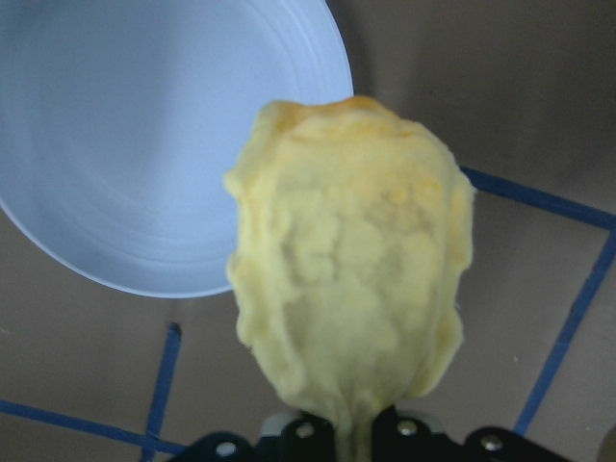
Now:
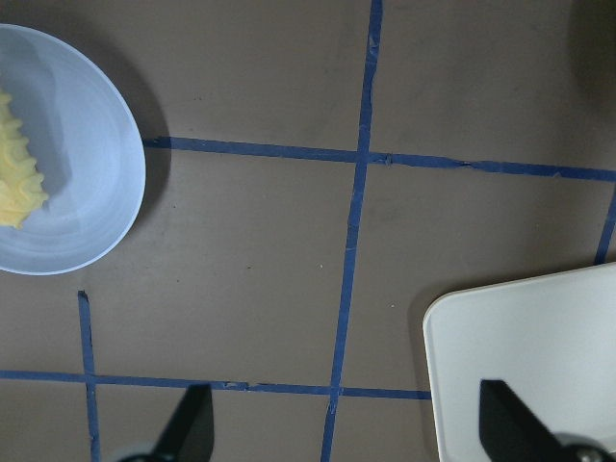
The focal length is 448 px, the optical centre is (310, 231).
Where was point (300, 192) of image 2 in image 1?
[523, 254]
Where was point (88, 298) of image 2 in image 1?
[178, 336]
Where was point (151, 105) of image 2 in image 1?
[359, 87]
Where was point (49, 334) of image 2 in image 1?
[107, 373]
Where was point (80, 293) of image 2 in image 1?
[170, 326]
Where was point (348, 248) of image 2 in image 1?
[559, 343]
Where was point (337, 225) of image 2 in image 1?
[555, 309]
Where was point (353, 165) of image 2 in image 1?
[606, 232]
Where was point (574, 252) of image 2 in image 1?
out of view
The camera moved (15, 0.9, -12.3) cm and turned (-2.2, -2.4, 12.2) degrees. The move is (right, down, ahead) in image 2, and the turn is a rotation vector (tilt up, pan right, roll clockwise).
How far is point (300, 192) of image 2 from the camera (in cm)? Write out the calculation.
Same point in image 1: (523, 254)
Lens distortion: small
Without the rotation = (523, 254) rotated by (2.2, 2.4, -12.2) degrees = (545, 189)
Disparity in x = 545 - 300 = 245 px
Pixels from centre = 545 - 310 = 235 px
Depth = (focal length × move right - pixels from centre × move ahead) / disparity = (448 × 15 - 235 × (-12.3)) / 245 = (6720 - (-2890.5)) / 245 = 9610.5 / 245 = 39.2 cm
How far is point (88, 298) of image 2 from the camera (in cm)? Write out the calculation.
Same point in image 1: (178, 336)
Lens distortion: small
Without the rotation = (178, 336) rotated by (2.2, 2.4, -12.2) degrees = (222, 340)
Disparity in x = 222 - 88 = 134 px
Pixels from centre = 222 - 310 = -88 px
Depth = (focal length × move right - pixels from centre × move ahead) / disparity = (448 × 15 - (-88) × (-12.3)) / 134 = (6720 - 1082.4) / 134 = 5637.6 / 134 = 42.1 cm
